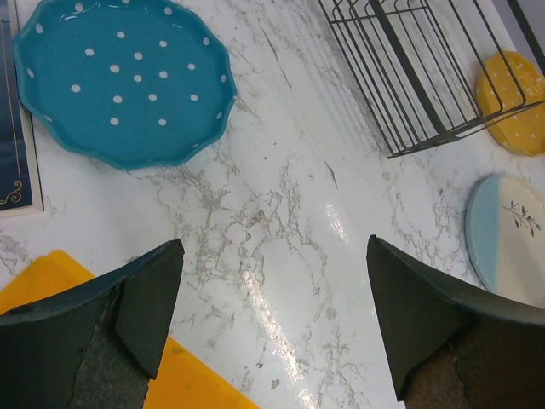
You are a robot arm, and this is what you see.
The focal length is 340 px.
Will the fingertips stop short of the teal plate near (128, 81) if the gripper is pushed forward 0.14m? yes
From the camera's perspective, does the hand sit right or left of the teal plate near (128, 81)? right
With the dish rack near (415, 80) as the goal, is the required motion of the teal plate near (128, 81) to the left or to the right in the image? right
